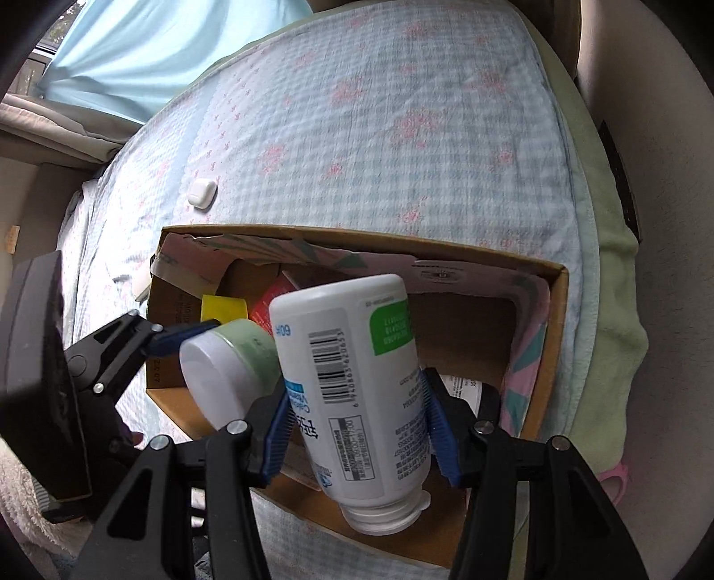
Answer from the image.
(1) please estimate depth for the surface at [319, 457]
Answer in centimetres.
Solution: 8.7 centimetres
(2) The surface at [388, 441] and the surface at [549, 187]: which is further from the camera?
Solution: the surface at [549, 187]
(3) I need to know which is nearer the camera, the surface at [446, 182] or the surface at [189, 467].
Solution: the surface at [189, 467]
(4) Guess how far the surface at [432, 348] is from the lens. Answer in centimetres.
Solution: 20.1 centimetres
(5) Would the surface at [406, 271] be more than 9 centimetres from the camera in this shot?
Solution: yes
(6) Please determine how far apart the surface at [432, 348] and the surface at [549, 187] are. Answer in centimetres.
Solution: 17.1 centimetres
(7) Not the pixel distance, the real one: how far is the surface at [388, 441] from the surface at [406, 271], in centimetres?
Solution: 9.8 centimetres
